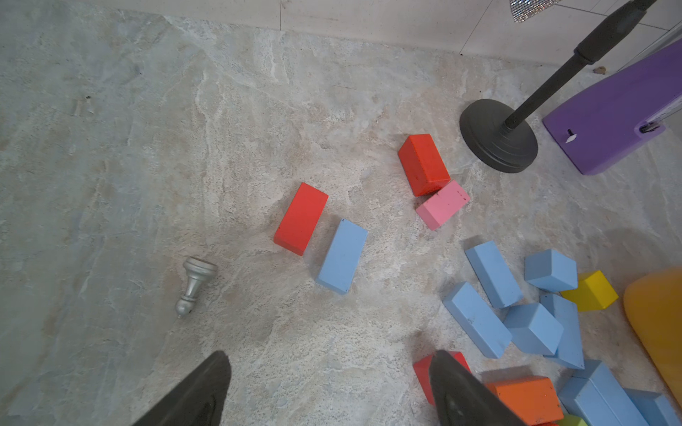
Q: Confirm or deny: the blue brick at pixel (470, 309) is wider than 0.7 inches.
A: Yes.
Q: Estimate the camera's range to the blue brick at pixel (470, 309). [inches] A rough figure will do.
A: Roughly 8 inches from the viewpoint.
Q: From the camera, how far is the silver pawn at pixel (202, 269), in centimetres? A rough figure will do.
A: I'd say 17 centimetres.
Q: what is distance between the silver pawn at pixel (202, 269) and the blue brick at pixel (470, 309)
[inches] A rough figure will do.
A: I'd say 9 inches.
